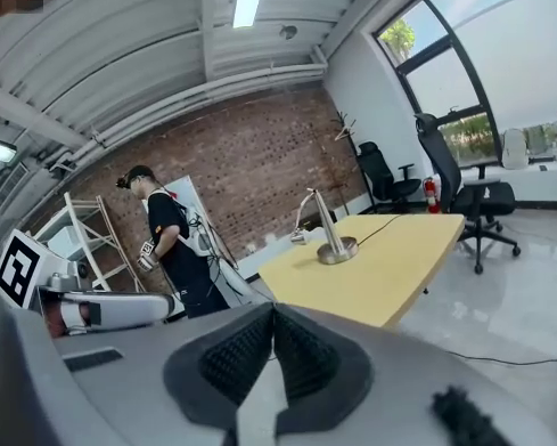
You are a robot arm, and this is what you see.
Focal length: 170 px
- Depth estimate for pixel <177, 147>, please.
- around 6.7 ft
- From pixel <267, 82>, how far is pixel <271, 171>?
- around 4.5 ft
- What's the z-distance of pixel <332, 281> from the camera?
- around 1.6 ft
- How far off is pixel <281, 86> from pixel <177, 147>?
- around 6.4 ft
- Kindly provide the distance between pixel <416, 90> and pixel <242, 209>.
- around 9.7 ft
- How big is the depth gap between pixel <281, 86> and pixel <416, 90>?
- around 2.6 ft
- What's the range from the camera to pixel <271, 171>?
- around 8.0 ft
